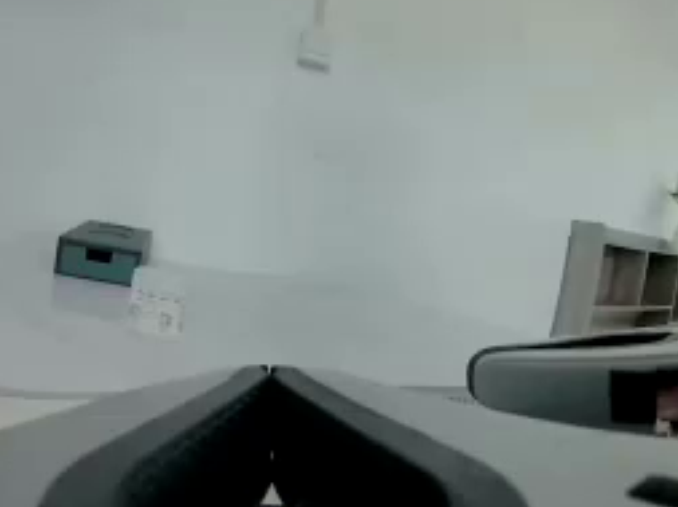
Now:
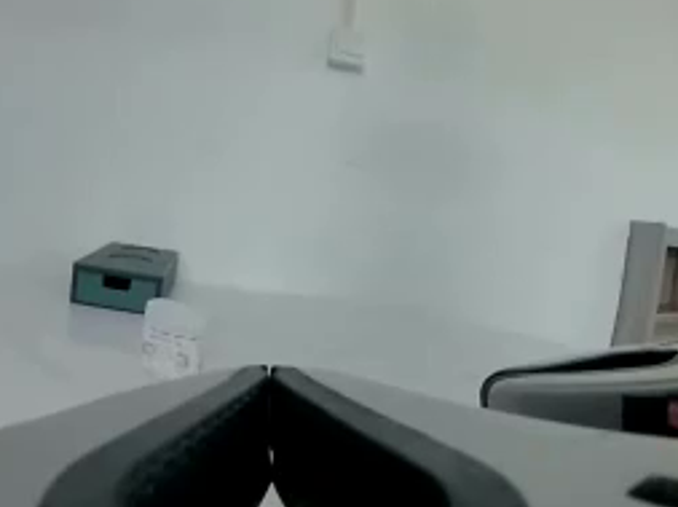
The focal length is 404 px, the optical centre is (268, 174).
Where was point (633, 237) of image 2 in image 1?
[574, 235]
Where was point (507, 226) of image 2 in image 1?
[457, 218]
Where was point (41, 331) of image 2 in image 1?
[30, 298]
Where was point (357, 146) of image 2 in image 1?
[322, 138]
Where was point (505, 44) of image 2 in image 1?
[463, 51]
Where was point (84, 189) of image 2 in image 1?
[64, 169]
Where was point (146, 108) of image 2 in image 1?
[126, 95]
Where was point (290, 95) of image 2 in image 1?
[262, 88]
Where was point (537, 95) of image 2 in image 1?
[490, 99]
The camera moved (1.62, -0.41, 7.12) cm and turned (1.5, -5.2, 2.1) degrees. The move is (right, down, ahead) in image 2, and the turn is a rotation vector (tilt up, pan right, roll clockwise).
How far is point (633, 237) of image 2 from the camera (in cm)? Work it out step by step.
Same point in image 1: (574, 235)
Lens distortion: too large to triangulate
Estimated depth: about 101.9 cm
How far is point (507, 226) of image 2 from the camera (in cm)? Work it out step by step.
Same point in image 1: (457, 218)
Lens distortion: too large to triangulate
Estimated depth: about 97.3 cm
